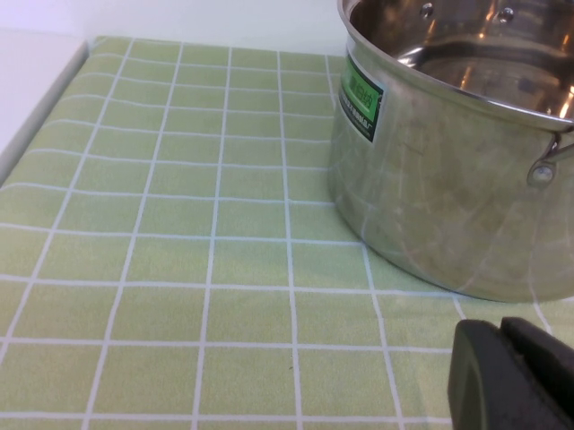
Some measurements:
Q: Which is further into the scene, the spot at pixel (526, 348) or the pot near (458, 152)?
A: the pot near (458, 152)
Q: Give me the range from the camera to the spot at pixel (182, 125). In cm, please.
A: 48.5 centimeters
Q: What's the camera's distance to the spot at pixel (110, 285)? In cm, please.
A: 33.5 centimeters
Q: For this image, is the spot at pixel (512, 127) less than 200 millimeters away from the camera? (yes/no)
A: no
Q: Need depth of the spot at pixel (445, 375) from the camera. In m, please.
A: 0.305 meters
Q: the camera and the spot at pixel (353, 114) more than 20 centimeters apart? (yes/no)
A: yes
